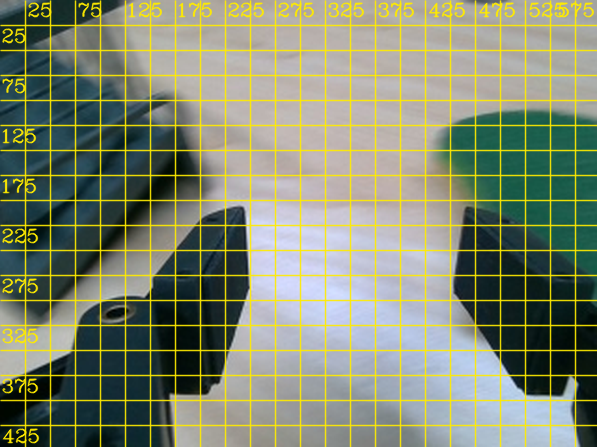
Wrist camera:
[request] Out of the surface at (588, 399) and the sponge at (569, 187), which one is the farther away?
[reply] the sponge at (569, 187)
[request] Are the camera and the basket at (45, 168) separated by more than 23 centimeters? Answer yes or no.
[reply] no
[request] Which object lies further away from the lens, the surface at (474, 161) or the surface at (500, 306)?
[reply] the surface at (474, 161)
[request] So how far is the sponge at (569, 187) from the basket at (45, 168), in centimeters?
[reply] around 20.0 centimeters
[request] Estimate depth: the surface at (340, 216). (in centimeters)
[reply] around 19.1 centimeters
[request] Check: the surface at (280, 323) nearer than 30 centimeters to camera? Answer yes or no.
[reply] yes
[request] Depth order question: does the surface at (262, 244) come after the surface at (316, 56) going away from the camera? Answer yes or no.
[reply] no
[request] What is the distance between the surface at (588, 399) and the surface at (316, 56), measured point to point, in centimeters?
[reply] around 26.3 centimeters
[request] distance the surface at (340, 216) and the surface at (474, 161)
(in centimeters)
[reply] around 6.4 centimeters
